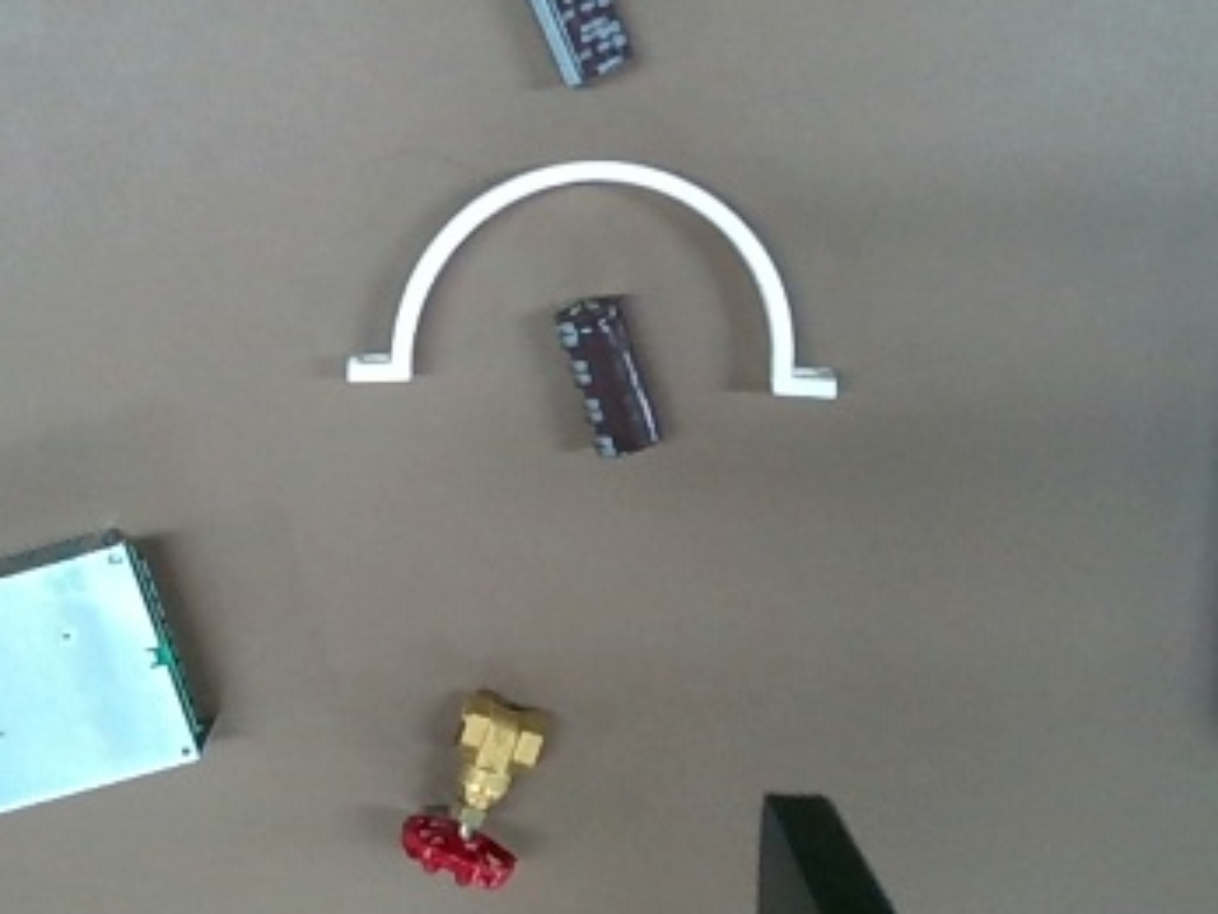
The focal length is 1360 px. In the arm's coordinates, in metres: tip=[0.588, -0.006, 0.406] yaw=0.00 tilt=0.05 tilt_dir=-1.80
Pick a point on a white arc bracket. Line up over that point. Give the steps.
White arc bracket: pixel (376, 365)
Going straight down, the gripper lands at: (433, 366)
Offset right in the picture: about -0.022 m
Offset up in the picture: about 0.005 m
Picture right, in the arm's axes = (cos(yaw), sin(yaw)) = (cos(0.00), sin(0.00)) = (1.000, 0.000)
Picture up, in the arm's axes = (-sin(yaw), cos(yaw)) = (0.000, 1.000)
Move = offset right * picture right + offset up * picture up = -0.022 * (1.000, 0.000) + 0.005 * (0.000, 1.000) = (-0.022, 0.005) m
New position = tip + move = (0.588, -0.006) + (-0.022, 0.005) = (0.566, -0.001) m
Length of the move = sqrt((-0.022)^2 + 0.005^2) = 0.023 m
Lined up to begin with (within 0.02 m)? 0.023 >= 0.02, so no
